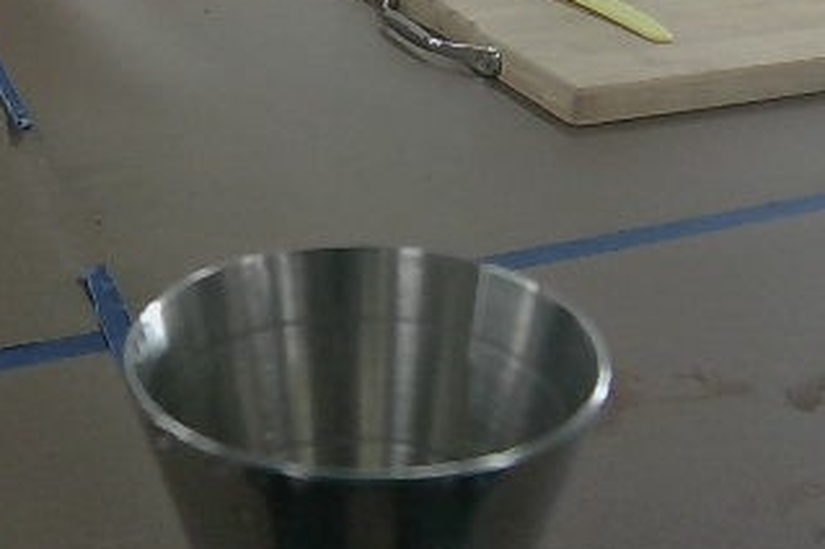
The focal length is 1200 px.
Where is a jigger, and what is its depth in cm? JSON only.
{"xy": [365, 418], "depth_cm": 18.1}
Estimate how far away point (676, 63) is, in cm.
51.6
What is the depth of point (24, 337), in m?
0.347
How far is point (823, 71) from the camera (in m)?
0.529
